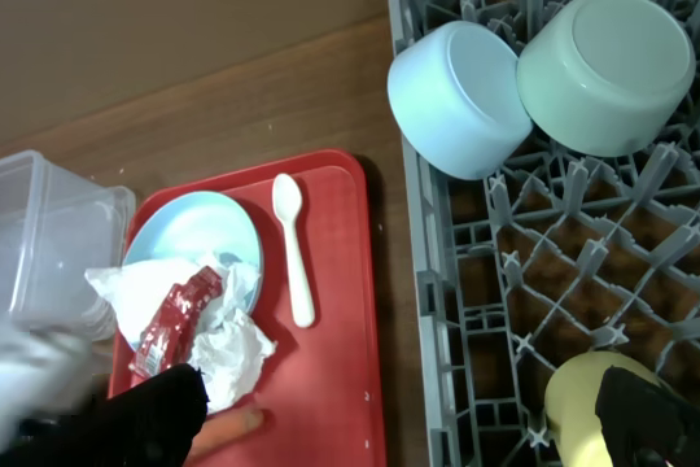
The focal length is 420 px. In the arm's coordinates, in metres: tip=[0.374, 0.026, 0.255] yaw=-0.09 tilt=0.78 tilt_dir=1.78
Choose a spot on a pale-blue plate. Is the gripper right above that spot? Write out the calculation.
Pale-blue plate: at (196, 227)
Where the gripper would land: (492, 371)
Error right in the image ≈ -0.314 m
Error up in the image ≈ 0.147 m
Image right, in the arm's axes = (cos(yaw), sin(yaw)) = (cos(-0.09), sin(-0.09)) = (0.996, -0.090)
Image up, in the arm's axes = (-sin(yaw), cos(yaw)) = (0.090, 0.996)
Move = error right × image right + error up × image up = -0.314 × (0.996, -0.090) + 0.147 × (0.090, 0.996) = (-0.300, 0.175) m
Target = tip + move = (0.374, 0.026) + (-0.300, 0.175) = (0.074, 0.201) m
Length of the move = √((-0.300)² + 0.175²) = 0.347 m
Lined up (within 0.02 m)? 0.347 ≥ 0.02, so no
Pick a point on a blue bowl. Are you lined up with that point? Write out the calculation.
Blue bowl: at (456, 96)
Where the gripper would land: (492, 371)
Error right in the image ≈ -0.003 m
Error up in the image ≈ 0.171 m
Image right, in the arm's axes = (cos(yaw), sin(yaw)) = (cos(-0.09), sin(-0.09)) = (0.996, -0.090)
Image up, in the arm's axes = (-sin(yaw), cos(yaw)) = (0.090, 0.996)
Move = error right × image right + error up × image up = -0.003 × (0.996, -0.090) + 0.171 × (0.090, 0.996) = (0.012, 0.171) m
Target = tip + move = (0.374, 0.026) + (0.012, 0.171) = (0.386, 0.197) m
Length of the move = √(0.012² + 0.171²) = 0.171 m
Lined up (within 0.02 m)? 0.171 ≥ 0.02, so no
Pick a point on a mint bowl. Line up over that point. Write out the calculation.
Mint bowl: at (604, 71)
Where the gripper would land: (492, 371)
Error right in the image ≈ 0.089 m
Error up in the image ≈ 0.183 m
Image right, in the arm's axes = (cos(yaw), sin(yaw)) = (cos(-0.09), sin(-0.09)) = (0.996, -0.090)
Image up, in the arm's axes = (-sin(yaw), cos(yaw)) = (0.090, 0.996)
Move = error right × image right + error up × image up = 0.089 × (0.996, -0.090) + 0.183 × (0.090, 0.996) = (0.105, 0.174) m
Target = tip + move = (0.374, 0.026) + (0.105, 0.174) = (0.479, 0.200) m
Length of the move = √(0.105² + 0.174²) = 0.203 m
Lined up already (within 0.02 m)? 0.203 ≥ 0.02, so no
